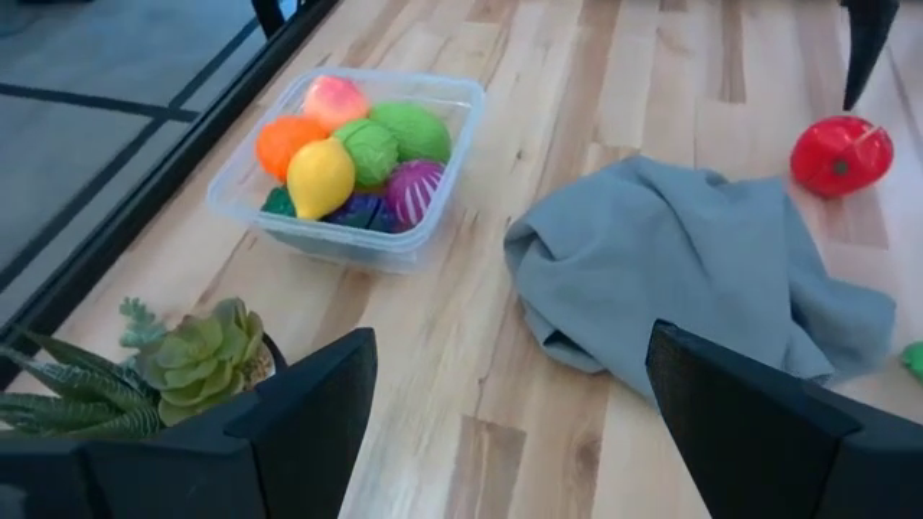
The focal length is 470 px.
1. Measuring horizontal pixel position from the image's left edge, is the red toy apple located at (844, 149) farther from that edge than the yellow lemon located at (322, 167)?
yes
2. Seen from the reverse side of a transparent slide of this photo, which side of the yellow lemon located at (322, 167) is the red toy apple located at (844, 149) on: right or left?
left
3. Would the horizontal pixel coordinate of the centre be smaller than that of the grey cloth located at (655, 242)?
yes
4. If the items were numbered upward starting from the bottom of the picture, which of the potted succulent located at (204, 361) or the red toy apple located at (844, 149) gets the smaller number?
the potted succulent
5. Would a small move of the gripper to the camera's right take it farther from the potted succulent located at (204, 361)?
yes
